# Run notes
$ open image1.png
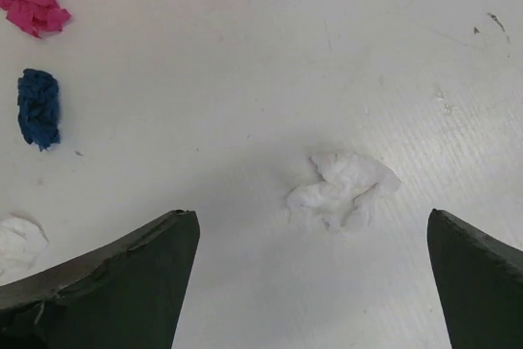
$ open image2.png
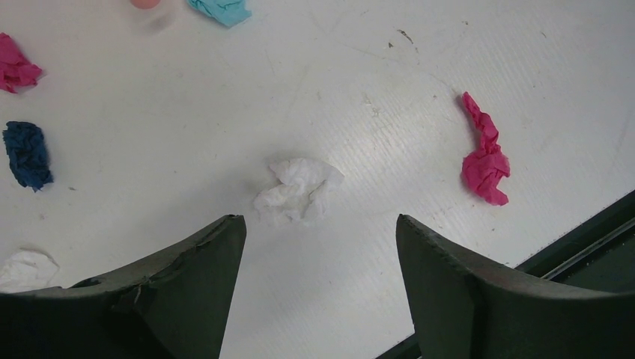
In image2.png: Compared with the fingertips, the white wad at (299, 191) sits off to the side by 1.9 cm left.
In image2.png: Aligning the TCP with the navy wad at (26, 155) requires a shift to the left.
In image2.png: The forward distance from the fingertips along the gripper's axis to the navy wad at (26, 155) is 10.4 cm.
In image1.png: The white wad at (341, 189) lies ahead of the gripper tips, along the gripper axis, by 9.7 cm.
